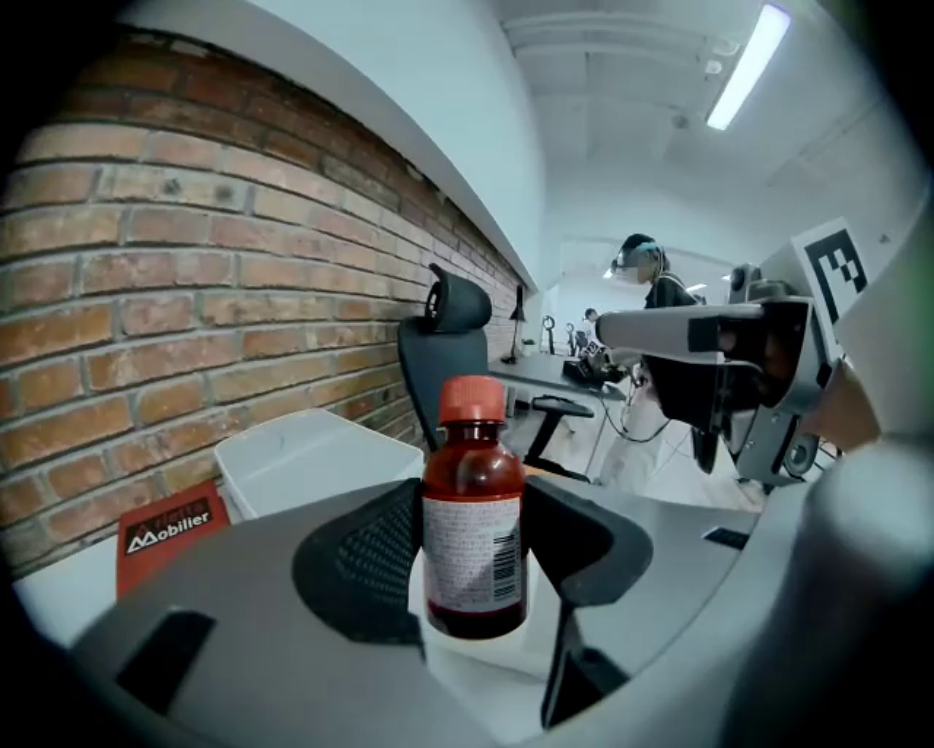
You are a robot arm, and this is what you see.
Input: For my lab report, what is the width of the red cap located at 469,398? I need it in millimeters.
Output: I'd say 18 mm.
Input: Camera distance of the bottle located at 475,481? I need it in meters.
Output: I'd estimate 0.071 m.
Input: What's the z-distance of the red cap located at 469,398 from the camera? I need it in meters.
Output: 0.087 m.
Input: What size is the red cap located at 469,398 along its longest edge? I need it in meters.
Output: Around 0.026 m, longest side.
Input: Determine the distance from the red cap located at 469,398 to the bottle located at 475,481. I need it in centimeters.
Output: 3.2 cm or so.
